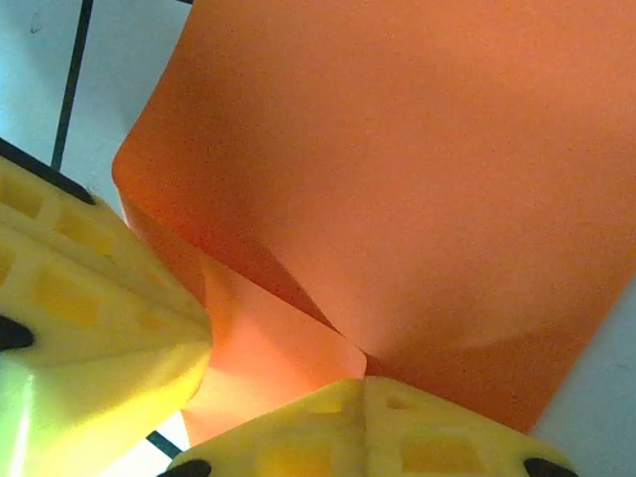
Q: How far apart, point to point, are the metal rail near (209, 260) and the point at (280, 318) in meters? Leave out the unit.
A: no metal rail in this image
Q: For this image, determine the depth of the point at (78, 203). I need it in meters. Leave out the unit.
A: 0.100
